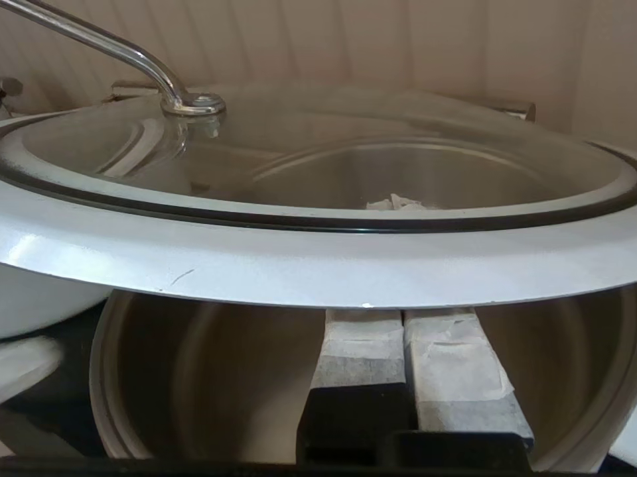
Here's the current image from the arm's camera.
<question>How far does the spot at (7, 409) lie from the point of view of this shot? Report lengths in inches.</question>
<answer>About 15.2 inches.</answer>
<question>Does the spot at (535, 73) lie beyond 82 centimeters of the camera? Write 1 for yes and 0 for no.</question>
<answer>0</answer>
